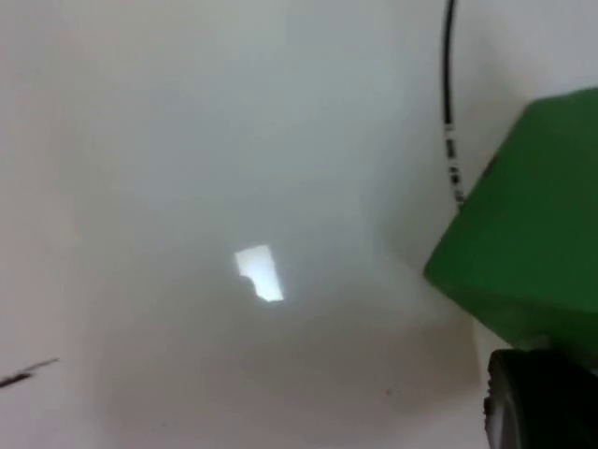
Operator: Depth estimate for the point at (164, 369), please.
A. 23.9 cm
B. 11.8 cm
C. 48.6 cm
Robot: B
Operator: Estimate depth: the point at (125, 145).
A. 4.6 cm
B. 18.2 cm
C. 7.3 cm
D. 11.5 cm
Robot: D
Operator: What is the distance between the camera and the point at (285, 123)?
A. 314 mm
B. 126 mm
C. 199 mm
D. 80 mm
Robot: B
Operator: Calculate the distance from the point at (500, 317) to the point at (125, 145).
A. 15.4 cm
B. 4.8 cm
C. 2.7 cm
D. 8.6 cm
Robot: D
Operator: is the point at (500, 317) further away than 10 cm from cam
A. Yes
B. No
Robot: A
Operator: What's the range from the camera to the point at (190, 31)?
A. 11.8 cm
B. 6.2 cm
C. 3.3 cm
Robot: A
